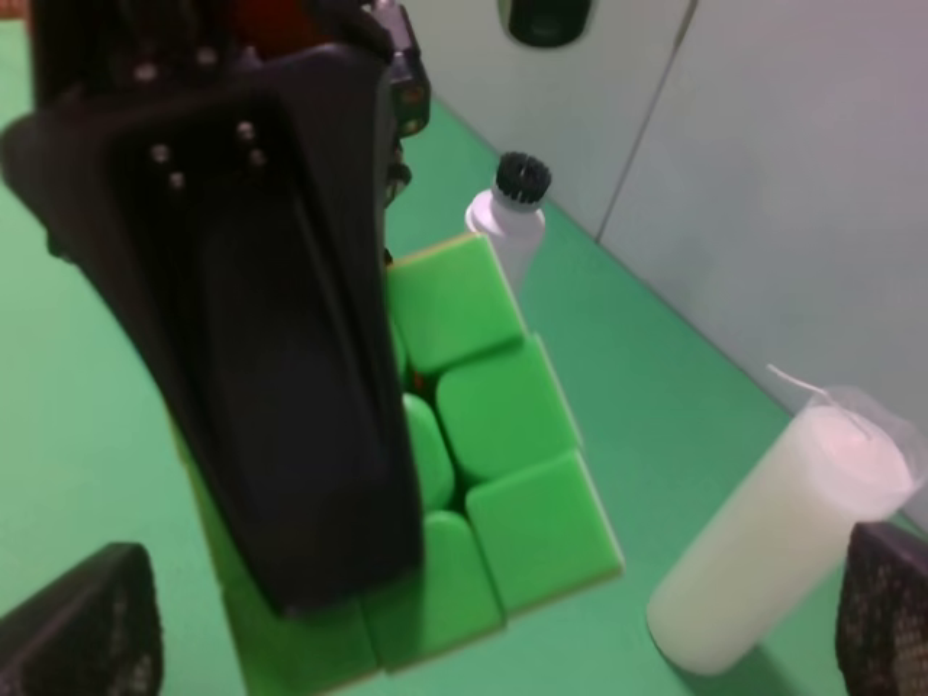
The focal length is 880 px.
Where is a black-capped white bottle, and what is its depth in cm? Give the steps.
Position in the image: (508, 218)
Opposite edges: (471, 203), (543, 233)
Apparent span = √((543 - 471)² + (233 - 203)²) = 78 px
Actual span ≈ 3.9 cm
Depth = focal length × actual span / apparent span = 880 × 3.9 / 78 = 44.0 cm
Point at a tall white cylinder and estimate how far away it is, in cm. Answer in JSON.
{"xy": [776, 544], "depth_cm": 33.9}
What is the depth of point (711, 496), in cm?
51.0
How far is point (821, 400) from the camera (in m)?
0.335
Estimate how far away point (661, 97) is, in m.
0.562
